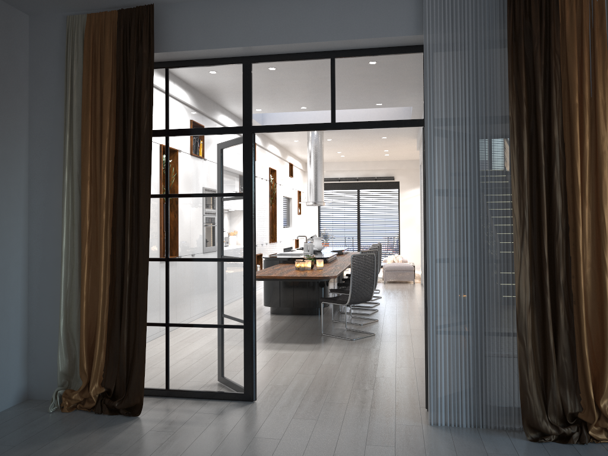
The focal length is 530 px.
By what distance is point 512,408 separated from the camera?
11.5 ft

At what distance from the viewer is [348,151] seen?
14272 millimetres

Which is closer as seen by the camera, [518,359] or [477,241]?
[518,359]

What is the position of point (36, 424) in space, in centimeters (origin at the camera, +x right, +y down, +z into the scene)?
(-186, 146, 366)

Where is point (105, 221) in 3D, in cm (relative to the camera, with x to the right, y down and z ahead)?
(-150, 5, 398)

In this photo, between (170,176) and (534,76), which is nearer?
(534,76)

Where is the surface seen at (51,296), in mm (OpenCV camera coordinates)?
(-1996, 652, 4169)

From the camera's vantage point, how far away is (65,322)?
4033mm

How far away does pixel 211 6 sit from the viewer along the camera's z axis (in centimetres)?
398

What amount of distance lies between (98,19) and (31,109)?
0.91 meters

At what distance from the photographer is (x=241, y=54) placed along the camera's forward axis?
412 cm

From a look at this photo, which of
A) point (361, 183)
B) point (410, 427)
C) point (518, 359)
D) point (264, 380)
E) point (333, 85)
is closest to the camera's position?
point (518, 359)

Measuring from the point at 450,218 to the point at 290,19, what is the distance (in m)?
1.85

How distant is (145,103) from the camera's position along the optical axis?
3.92 metres

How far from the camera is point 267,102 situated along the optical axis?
4.12 meters

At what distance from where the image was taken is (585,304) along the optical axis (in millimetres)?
3395

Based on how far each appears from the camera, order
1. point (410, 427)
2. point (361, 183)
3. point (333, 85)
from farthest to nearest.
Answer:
1. point (361, 183)
2. point (333, 85)
3. point (410, 427)

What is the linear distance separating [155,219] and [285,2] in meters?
1.96

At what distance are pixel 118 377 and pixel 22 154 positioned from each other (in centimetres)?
190

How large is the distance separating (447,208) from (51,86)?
3.21 metres

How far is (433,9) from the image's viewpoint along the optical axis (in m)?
3.66

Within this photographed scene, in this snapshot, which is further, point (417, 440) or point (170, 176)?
point (170, 176)

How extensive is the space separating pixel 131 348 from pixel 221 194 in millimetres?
1337
